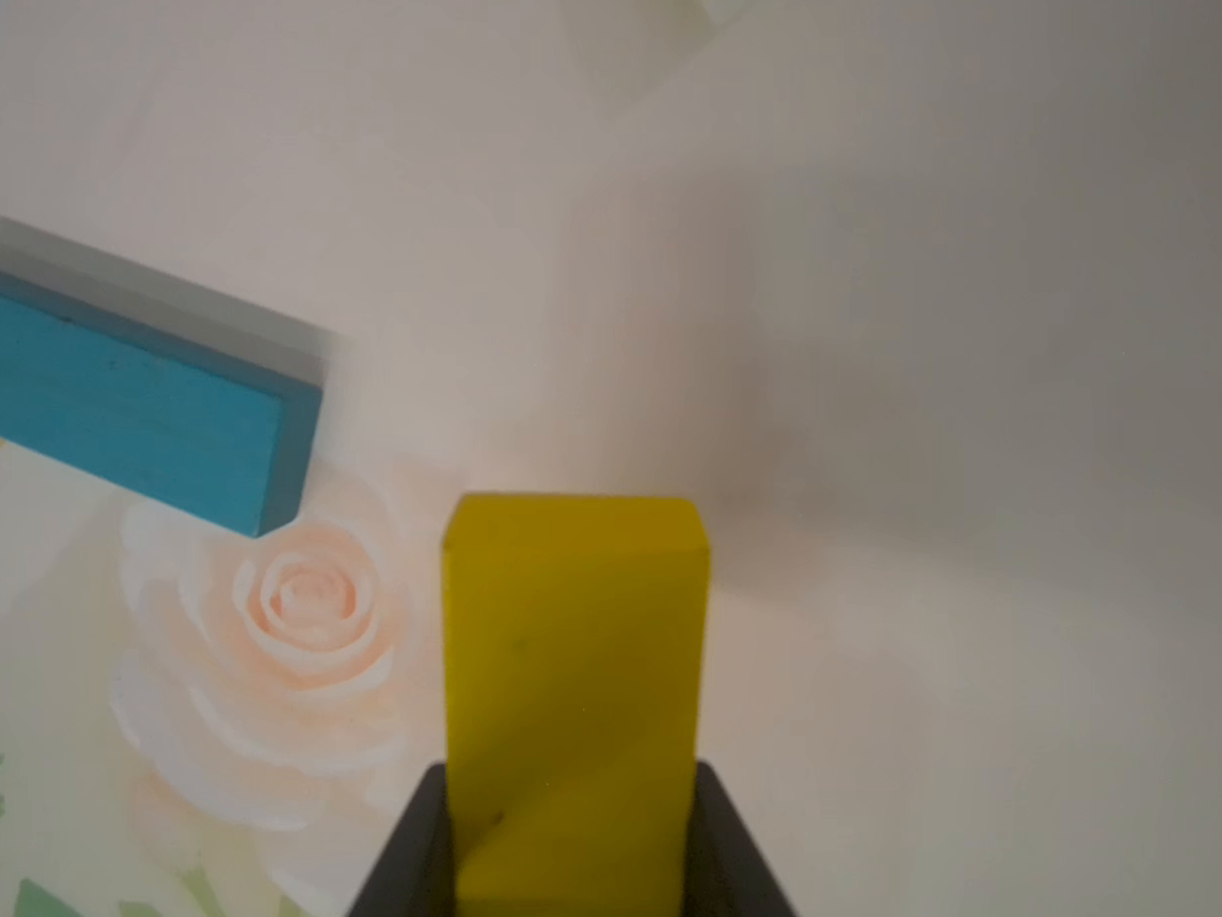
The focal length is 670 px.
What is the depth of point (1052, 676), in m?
0.129
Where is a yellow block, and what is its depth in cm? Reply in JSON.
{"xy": [573, 580], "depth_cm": 7.3}
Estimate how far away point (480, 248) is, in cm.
13.9
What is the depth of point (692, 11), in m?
0.127
